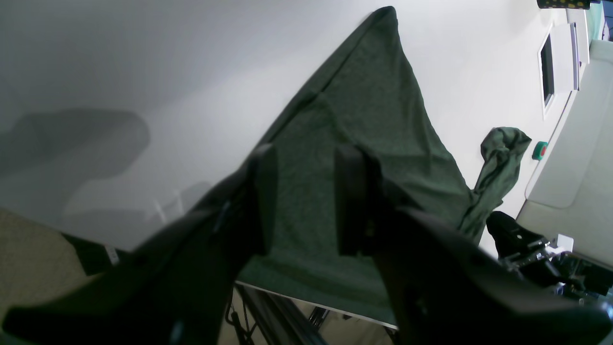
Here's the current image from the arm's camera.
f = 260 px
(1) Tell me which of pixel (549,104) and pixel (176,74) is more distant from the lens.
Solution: Pixel (549,104) is further away.
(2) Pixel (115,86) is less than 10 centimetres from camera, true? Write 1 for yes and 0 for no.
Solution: 0
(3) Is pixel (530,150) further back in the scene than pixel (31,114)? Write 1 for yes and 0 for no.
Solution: 1
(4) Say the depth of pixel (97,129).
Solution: The depth is 16.3 centimetres.
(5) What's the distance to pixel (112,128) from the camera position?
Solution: 16.7 centimetres from the camera.
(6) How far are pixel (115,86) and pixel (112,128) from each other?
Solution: Around 2.7 centimetres, point to point.
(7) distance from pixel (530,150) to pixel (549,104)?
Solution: ~12.0 centimetres
